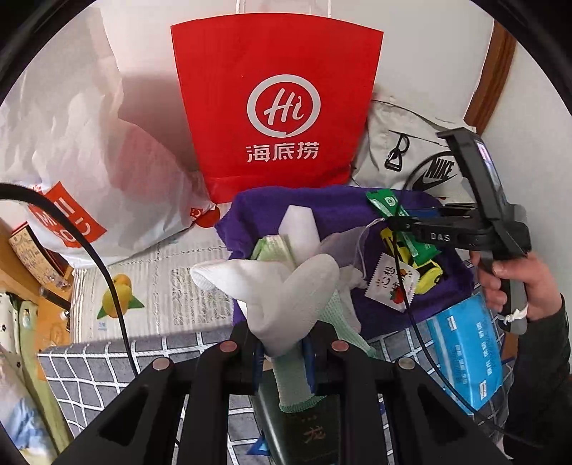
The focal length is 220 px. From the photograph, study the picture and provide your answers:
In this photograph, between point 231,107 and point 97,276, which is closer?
point 231,107

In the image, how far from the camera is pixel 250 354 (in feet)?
0.235

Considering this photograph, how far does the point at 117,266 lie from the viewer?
10.32 inches

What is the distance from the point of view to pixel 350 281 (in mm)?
248

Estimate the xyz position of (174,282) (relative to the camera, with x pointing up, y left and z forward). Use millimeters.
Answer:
(-45, 140, 261)

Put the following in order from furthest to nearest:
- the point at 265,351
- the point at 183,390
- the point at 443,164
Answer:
the point at 443,164 > the point at 265,351 > the point at 183,390

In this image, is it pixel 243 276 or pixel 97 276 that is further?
pixel 97 276

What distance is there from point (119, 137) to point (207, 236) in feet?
0.605

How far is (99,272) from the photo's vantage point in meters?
0.253

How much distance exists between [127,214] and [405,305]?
0.339m

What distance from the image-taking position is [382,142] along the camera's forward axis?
0.294 metres

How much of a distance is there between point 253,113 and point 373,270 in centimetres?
25.0

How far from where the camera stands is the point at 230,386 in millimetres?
63

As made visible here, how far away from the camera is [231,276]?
10.0 centimetres

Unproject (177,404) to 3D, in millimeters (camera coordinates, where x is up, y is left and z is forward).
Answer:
(-53, 36, 55)

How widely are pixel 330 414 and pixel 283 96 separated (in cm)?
31.5

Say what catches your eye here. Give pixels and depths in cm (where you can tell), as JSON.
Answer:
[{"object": "white plastic bag", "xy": [72, 143]}, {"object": "yellow toy", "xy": [425, 272], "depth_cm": 25.2}, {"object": "grey checked blanket", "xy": [100, 372]}, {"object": "dark green booklet", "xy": [307, 429], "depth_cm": 13.6}, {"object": "blue tissue pack", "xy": [461, 343]}, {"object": "small sachet", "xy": [391, 286], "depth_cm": 25.0}]

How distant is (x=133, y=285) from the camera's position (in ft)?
0.824
